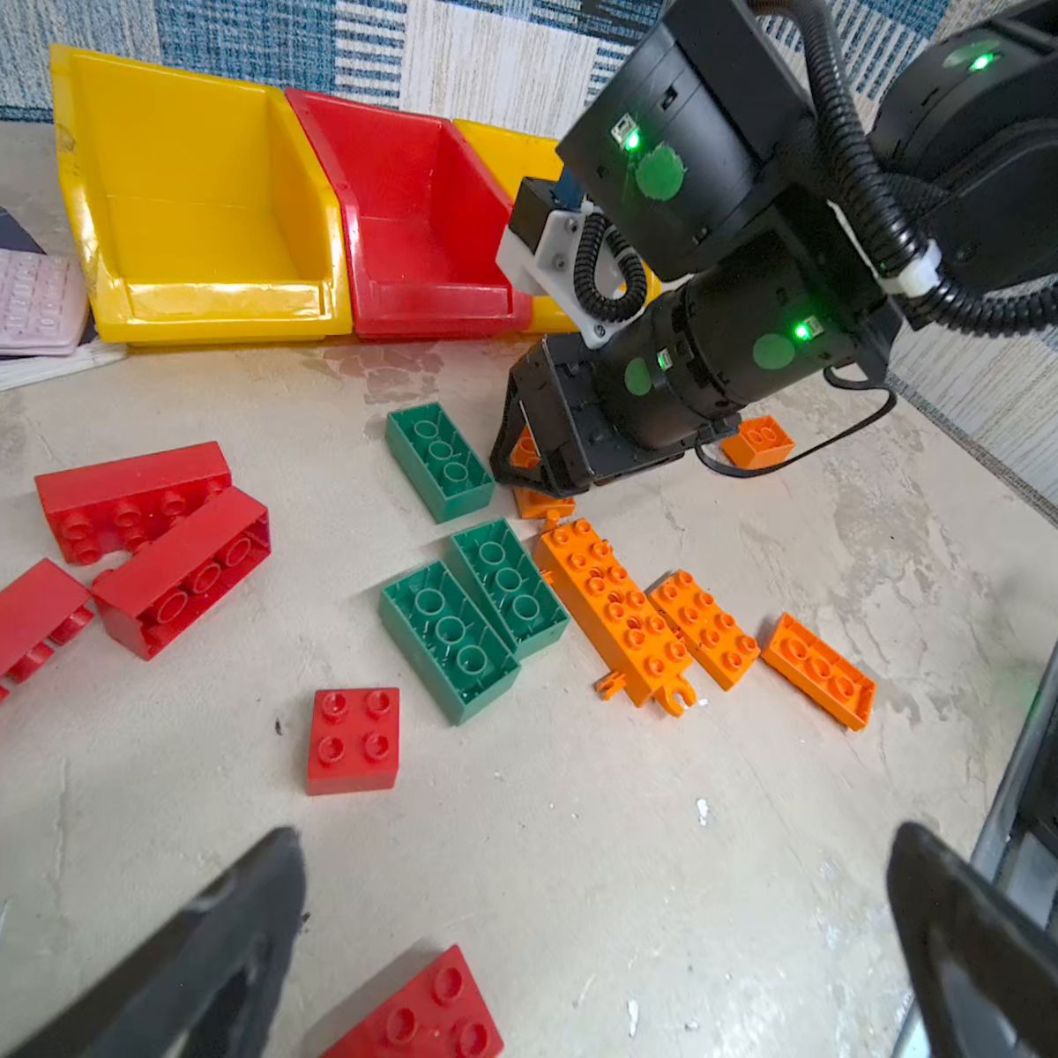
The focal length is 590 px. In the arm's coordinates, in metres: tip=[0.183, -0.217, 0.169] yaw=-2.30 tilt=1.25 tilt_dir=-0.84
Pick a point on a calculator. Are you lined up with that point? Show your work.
Calculator: pixel (25, 314)
Spot straight below the gripper: (447, 989)
Offset right in the image ≈ -0.240 m
Offset up in the image ≈ 0.232 m
Image right, in the arm's axes = (cos(yaw), sin(yaw)) = (cos(-2.30), sin(-2.30)) = (-0.666, -0.746)
Image up, in the arm's axes = (-sin(yaw), cos(yaw)) = (0.746, -0.666)
Move = offset right × image right + offset up × image up = -0.240 × (-0.666, -0.746) + 0.232 × (0.746, -0.666) = (0.333, 0.025) m
Target = tip + move = (0.183, -0.217) + (0.333, 0.025) = (0.516, -0.192) m
Length of the move = √(0.333² + 0.025²) = 0.334 m
Lined up (within 0.02 m)? 0.334 ≥ 0.02, so no
